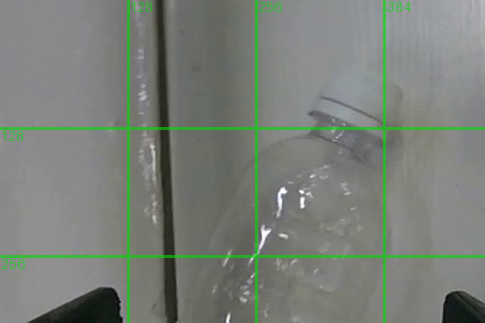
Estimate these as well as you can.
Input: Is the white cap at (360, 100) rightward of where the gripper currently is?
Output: Yep.
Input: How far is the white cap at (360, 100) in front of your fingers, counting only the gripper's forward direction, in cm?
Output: Approx. 8.8 centimetres.
